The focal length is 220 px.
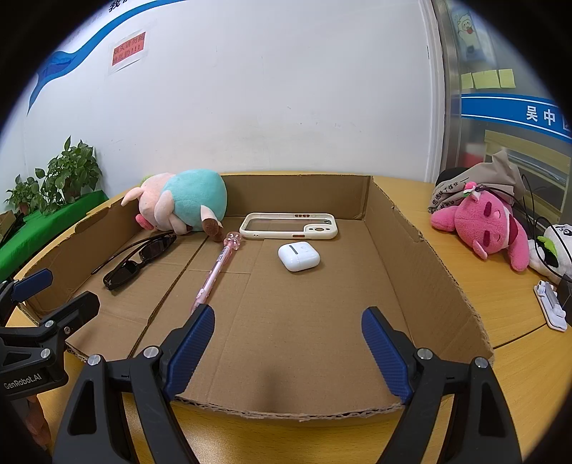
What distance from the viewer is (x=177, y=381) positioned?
2.48 inches

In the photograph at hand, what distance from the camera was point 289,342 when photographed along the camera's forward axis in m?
0.175

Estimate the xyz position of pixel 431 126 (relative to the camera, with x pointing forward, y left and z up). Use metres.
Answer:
(0.680, -0.609, 0.513)

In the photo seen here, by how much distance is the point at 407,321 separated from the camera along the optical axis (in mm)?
183

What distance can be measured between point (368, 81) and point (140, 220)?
34.30 inches

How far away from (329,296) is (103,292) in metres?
0.288

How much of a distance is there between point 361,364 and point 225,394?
0.355ft

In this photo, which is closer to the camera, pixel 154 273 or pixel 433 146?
pixel 154 273

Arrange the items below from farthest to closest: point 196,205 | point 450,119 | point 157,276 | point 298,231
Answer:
point 450,119 → point 298,231 → point 196,205 → point 157,276

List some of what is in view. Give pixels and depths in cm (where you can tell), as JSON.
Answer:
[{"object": "wooden table", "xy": [501, 286]}, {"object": "cardboard tray", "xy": [422, 250], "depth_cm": 17.1}]

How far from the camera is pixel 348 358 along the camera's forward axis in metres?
0.158

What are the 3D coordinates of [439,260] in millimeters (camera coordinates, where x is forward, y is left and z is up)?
(142, -119, -10)

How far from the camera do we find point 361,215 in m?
0.382

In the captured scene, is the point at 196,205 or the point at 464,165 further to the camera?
the point at 464,165

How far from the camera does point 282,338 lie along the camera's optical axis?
7.03 inches

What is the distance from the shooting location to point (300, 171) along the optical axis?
0.813 metres

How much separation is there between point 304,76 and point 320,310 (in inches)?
32.42

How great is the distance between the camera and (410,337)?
0.554ft
